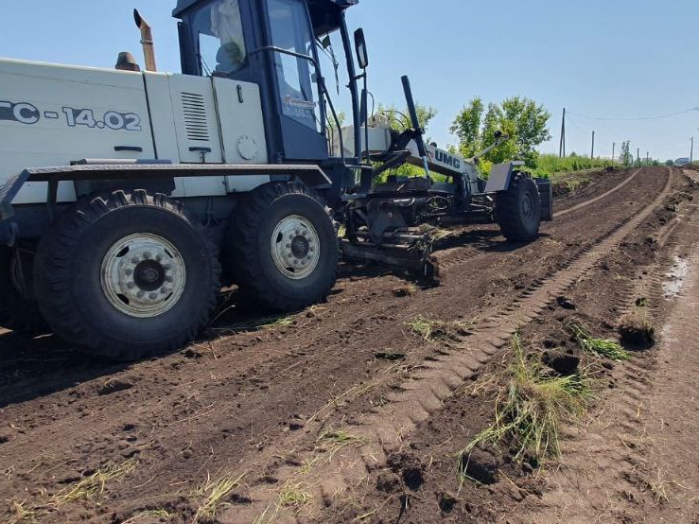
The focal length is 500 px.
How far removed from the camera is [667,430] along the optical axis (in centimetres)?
266

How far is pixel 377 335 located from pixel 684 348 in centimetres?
246

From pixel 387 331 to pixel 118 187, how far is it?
2546mm

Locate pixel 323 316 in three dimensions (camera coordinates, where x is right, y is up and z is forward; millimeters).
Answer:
(-236, -524, 4845)

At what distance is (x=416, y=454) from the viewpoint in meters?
2.42

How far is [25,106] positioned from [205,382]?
256 centimetres

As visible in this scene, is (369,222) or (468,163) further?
(468,163)

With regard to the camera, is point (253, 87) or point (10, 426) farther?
point (253, 87)

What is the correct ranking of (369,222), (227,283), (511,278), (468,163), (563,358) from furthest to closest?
(468,163)
(369,222)
(511,278)
(227,283)
(563,358)

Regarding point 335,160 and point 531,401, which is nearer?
point 531,401

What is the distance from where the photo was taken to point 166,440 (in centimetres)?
270

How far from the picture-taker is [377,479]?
225 cm

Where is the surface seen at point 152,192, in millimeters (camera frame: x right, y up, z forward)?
(-1657, 591, 4358)

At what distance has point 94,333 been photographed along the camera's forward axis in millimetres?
3649

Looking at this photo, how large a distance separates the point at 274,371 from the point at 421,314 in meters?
1.69

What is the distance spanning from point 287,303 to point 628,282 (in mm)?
4063

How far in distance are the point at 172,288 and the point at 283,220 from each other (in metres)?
1.29

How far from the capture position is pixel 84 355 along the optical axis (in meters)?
4.07

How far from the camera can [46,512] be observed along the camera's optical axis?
7.14 ft

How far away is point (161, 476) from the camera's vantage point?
2.40m

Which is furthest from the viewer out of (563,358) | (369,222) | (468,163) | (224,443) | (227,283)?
(468,163)

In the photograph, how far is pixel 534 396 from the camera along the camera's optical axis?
2.81m

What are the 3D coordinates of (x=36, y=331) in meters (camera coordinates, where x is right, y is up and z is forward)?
(-2.88, -0.64, 4.81)
